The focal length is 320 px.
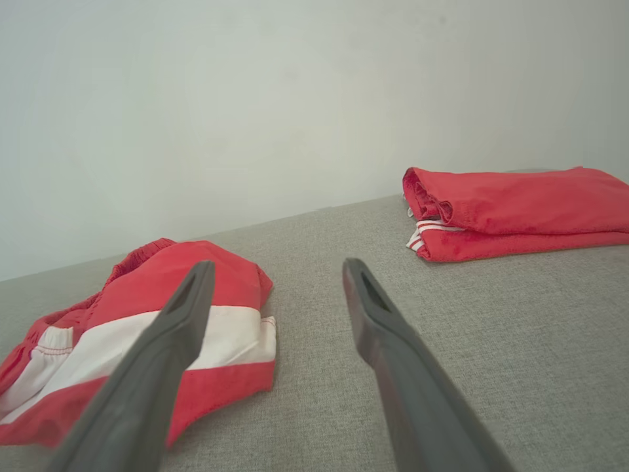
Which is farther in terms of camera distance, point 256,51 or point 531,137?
point 531,137

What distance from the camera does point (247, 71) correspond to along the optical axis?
20.55 inches

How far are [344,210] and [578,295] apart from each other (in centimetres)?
26.5

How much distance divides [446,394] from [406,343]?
15mm

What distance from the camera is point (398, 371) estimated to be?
70 mm

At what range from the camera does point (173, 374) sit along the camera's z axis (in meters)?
0.072

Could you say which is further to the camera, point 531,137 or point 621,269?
point 531,137

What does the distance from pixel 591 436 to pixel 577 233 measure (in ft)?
0.579

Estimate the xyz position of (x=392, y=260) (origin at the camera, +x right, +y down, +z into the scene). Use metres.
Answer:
(0.071, 0.023, 0.296)

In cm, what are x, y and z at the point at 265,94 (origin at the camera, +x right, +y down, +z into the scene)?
(-8.1, -23.1, 53.6)

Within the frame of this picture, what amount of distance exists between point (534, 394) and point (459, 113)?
501 millimetres

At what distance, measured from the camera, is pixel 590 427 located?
0.501ft

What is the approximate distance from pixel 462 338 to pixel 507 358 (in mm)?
27

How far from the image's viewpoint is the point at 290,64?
522mm

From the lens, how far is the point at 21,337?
0.290 meters

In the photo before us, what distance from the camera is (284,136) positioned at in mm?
565

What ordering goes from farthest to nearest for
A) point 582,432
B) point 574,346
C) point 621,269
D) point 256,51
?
point 256,51
point 621,269
point 574,346
point 582,432

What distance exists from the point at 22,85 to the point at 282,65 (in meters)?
0.442

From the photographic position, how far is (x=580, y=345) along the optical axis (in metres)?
0.191

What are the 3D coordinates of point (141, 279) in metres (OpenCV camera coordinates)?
(-0.117, 0.029, 0.207)

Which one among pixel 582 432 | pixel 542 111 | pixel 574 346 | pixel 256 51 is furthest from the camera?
pixel 542 111

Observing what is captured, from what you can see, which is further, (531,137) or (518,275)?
(531,137)

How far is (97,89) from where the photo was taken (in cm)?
51.8
